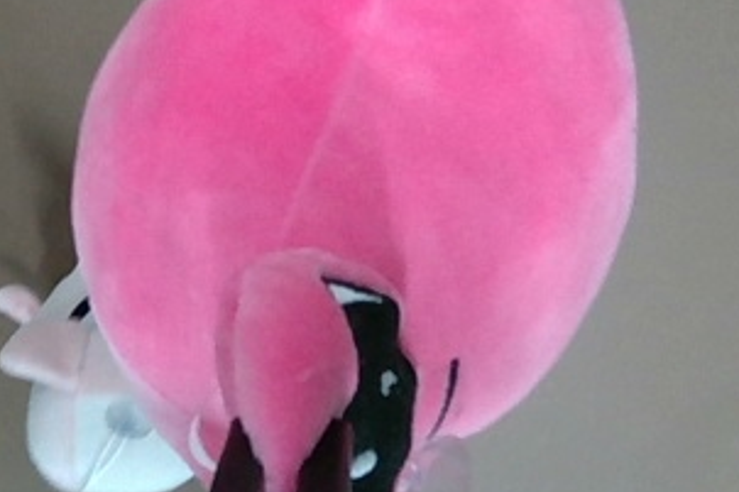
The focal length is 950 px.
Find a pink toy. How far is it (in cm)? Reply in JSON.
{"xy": [360, 111], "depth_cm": 19.9}
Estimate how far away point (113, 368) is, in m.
0.509
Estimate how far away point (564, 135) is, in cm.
21.3
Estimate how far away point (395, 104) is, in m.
0.201
